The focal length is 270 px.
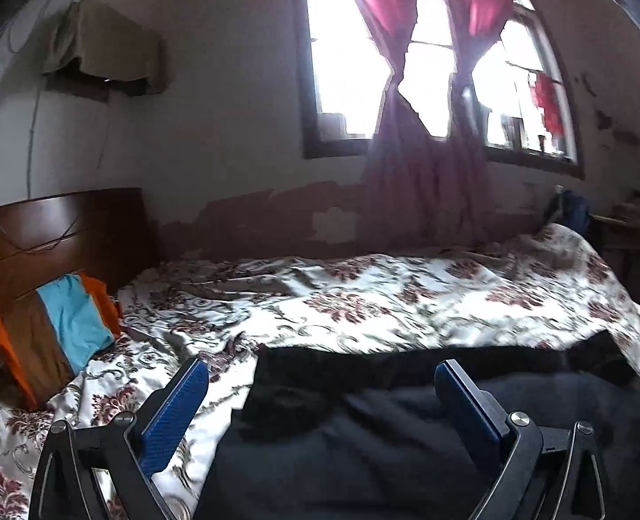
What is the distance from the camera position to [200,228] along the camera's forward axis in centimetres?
135.0

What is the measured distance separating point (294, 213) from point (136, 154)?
39.95 inches

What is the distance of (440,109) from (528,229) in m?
0.840

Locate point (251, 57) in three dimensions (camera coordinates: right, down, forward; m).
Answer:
(-0.371, -1.121, 1.156)

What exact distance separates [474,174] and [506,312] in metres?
0.978

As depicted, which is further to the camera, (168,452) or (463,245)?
(463,245)

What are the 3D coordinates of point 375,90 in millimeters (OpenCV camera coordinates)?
(298, -931, 1253)

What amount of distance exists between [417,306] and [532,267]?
2.358 feet

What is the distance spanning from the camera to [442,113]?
4.089 feet

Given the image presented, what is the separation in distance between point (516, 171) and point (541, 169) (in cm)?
24.4

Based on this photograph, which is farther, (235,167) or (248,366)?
(235,167)

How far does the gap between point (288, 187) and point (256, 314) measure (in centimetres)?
85.2

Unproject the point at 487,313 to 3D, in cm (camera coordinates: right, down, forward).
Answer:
(37.2, 11.2, 51.3)

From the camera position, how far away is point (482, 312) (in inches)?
20.63

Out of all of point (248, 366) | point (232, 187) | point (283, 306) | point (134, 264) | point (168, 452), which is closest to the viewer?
point (168, 452)

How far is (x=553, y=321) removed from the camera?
1.348 ft

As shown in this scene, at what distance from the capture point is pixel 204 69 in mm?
1155

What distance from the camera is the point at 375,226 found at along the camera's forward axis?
1297 mm

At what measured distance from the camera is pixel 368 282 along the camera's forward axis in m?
0.881

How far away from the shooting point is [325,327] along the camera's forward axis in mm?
527

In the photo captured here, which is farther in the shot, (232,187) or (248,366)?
(232,187)

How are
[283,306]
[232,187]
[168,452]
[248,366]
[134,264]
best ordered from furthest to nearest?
[232,187] > [134,264] > [283,306] > [248,366] > [168,452]

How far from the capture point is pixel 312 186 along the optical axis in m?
1.300
